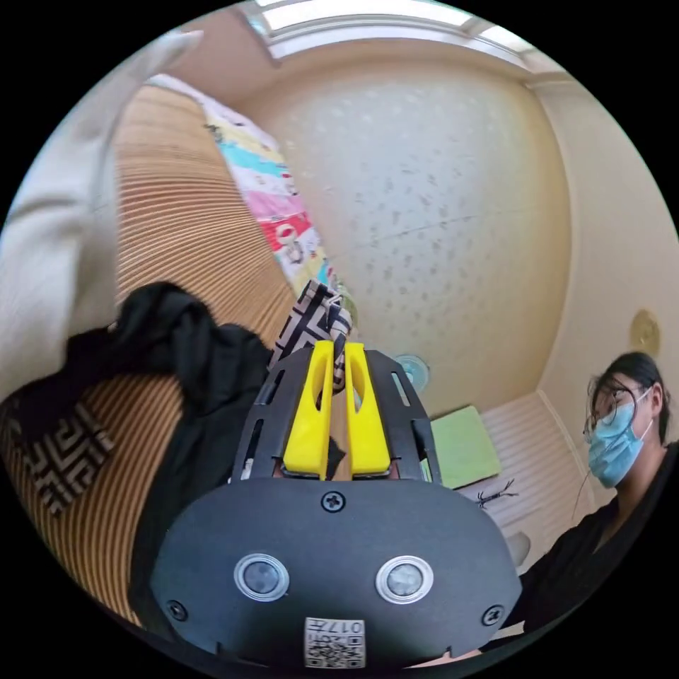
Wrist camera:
Work out how far the surface at (x=487, y=477) is from the camera's viewpoint. Answer in feet. Leave out the unit.

5.8

Please tell me the depth of the surface at (x=465, y=221) as seen from the camera. Answer in feet. Leave out the unit.

3.8

How much deeper does the surface at (x=501, y=428) sit in the image than the surface at (x=476, y=496)? Answer in feet. Leave out the unit.

2.0

How far from the camera would you say the surface at (x=463, y=307) is? Answer in feet. Leave out the unit.

5.3

